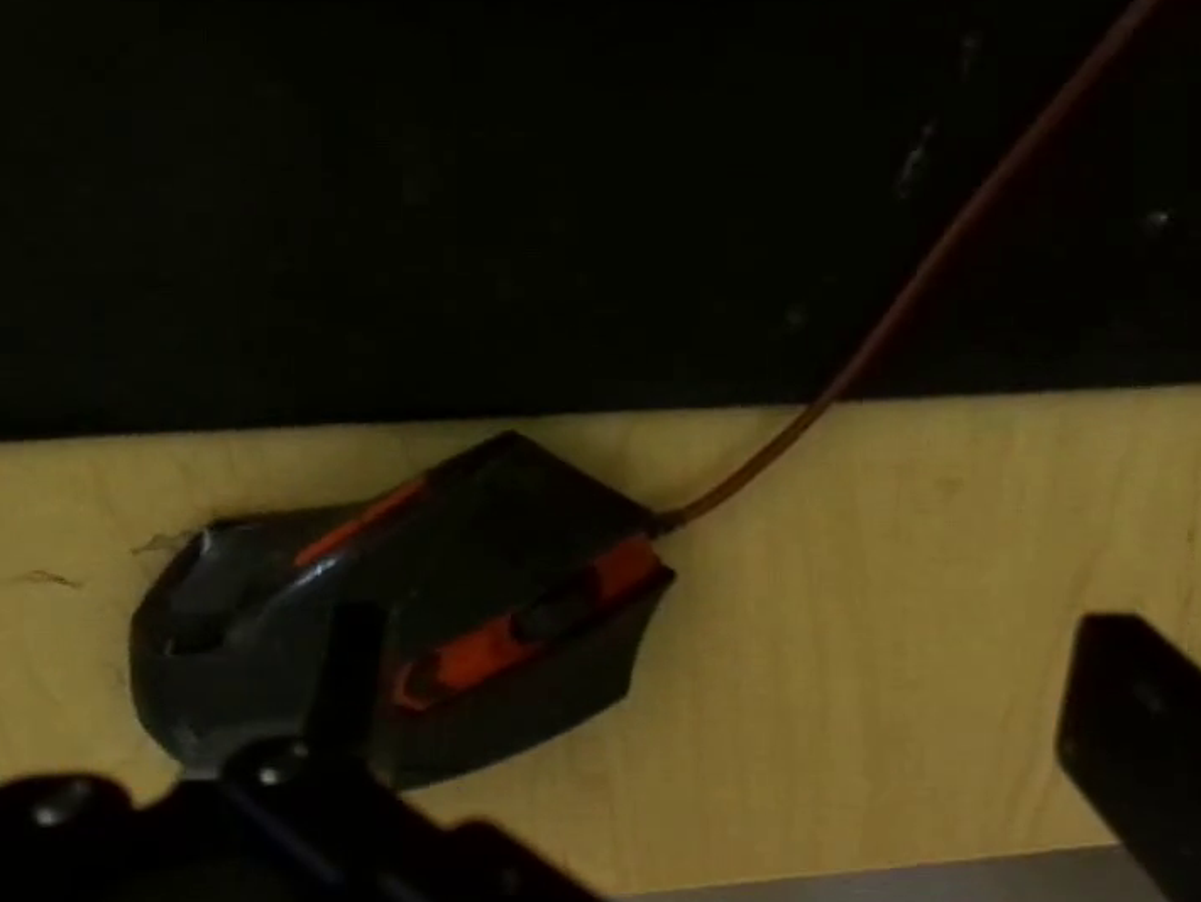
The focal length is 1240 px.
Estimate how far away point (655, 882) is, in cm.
31.7
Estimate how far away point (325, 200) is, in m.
0.24
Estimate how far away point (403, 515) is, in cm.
24.4
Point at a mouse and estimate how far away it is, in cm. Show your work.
Pixel: (499, 555)
Edge pixels: (138, 709), (655, 550)
Apparent size = sqrt((655 - 138)^2 + (709 - 550)^2) = 541 px
Actual size: about 11.4 cm
Distance = focal length * actual size / apparent size = 1240 * 11.4 / 541 = 26.1 cm
